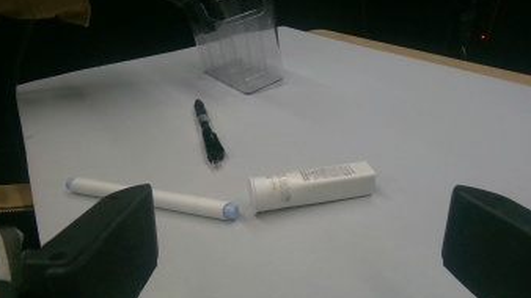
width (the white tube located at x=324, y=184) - 0.9 in
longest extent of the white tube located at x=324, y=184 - 3.5 in
